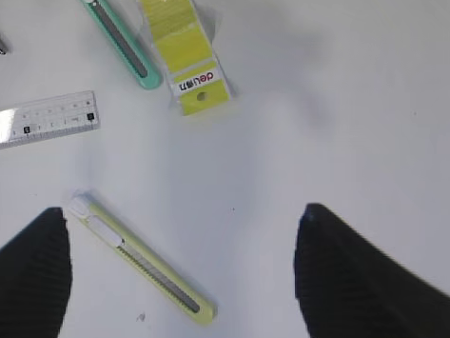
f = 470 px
Can you estimate how long the long yellow utility knife located at column 83, row 209 is? [centimetres] Use a full sentence. Answer: Measured along its longest side, the long yellow utility knife located at column 83, row 209 is about 12.9 cm.
Judging by the image, how wide do you think the long yellow utility knife located at column 83, row 209 is? [centimetres] Use a full sentence. Answer: In reality, the long yellow utility knife located at column 83, row 209 is 1.7 cm wide.
